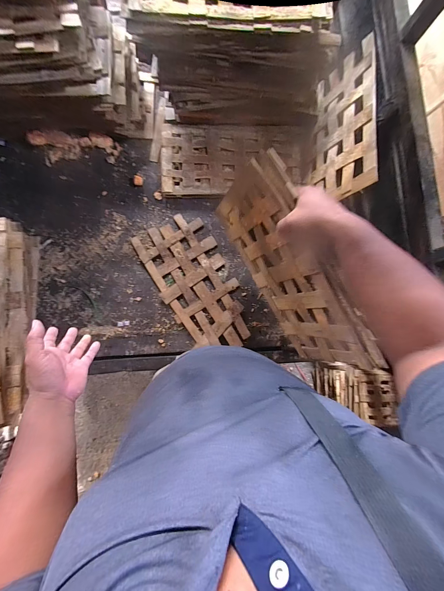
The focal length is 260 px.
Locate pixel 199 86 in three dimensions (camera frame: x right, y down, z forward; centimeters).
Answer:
(-6.4, -59.6, 73.1)

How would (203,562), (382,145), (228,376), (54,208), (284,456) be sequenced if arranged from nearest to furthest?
(203,562) < (284,456) < (228,376) < (382,145) < (54,208)

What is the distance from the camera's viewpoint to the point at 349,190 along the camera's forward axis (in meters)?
0.682

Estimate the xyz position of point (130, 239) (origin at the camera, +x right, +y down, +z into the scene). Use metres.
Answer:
(-0.284, -0.176, 0.800)

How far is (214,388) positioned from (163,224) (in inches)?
24.36

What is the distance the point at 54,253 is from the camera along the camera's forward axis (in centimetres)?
77.3

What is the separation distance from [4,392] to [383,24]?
52.05 inches

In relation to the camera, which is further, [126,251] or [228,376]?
[126,251]

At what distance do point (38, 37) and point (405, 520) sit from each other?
0.899 metres

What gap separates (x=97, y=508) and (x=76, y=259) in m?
0.715

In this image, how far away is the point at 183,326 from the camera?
77.7 centimetres

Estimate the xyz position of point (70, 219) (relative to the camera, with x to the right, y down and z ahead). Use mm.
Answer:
(-466, -233, 787)

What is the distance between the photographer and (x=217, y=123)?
85.0cm

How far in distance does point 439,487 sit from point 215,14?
915mm

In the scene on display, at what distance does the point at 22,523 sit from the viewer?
31.1 centimetres

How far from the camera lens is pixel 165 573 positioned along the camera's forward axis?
6.50 inches

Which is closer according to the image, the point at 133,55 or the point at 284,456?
the point at 284,456

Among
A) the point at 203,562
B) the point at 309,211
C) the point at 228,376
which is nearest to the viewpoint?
the point at 203,562

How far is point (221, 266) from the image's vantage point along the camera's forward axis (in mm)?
813

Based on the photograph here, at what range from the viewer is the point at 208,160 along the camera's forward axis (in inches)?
32.59

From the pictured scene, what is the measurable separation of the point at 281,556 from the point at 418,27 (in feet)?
3.158

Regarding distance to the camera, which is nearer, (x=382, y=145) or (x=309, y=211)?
(x=309, y=211)

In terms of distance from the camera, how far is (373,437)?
0.228 m
